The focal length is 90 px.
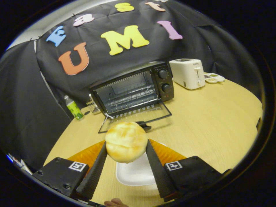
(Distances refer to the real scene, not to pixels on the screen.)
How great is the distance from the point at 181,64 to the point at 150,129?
1.146 feet

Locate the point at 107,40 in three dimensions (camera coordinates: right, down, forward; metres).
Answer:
(-0.236, -0.625, 0.590)

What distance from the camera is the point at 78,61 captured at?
620 mm

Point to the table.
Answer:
(208, 120)

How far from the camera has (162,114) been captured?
33.8 centimetres

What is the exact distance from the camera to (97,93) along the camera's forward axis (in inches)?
14.24

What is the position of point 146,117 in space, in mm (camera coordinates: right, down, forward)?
(35, 62, 351)

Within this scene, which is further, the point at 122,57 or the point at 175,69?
the point at 122,57

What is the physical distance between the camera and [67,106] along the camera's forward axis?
0.463 metres

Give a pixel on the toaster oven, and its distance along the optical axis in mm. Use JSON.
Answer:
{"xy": [133, 87], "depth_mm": 564}

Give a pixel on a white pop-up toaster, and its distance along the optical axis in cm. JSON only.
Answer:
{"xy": [188, 73], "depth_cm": 37.1}

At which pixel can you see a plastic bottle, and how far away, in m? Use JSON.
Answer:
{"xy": [74, 108], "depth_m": 0.485}

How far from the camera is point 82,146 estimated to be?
0.954 feet

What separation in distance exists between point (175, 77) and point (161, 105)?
10.34 inches

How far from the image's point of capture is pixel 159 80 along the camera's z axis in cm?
34.4

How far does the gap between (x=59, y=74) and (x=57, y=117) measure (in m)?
0.483

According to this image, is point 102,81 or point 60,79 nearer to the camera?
point 102,81

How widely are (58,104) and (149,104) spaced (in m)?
0.893

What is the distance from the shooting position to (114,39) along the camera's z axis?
59.7cm

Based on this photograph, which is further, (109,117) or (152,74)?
(109,117)

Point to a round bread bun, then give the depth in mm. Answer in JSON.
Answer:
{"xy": [126, 141], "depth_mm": 114}

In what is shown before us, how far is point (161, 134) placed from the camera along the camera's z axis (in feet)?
0.844

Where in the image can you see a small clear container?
(92, 106)
